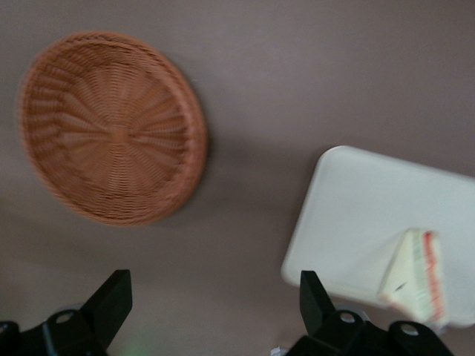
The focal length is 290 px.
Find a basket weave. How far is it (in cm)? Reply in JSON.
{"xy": [114, 129], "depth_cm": 47.6}
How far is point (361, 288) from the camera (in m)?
0.53
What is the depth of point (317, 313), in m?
0.11
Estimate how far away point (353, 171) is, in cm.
47.1
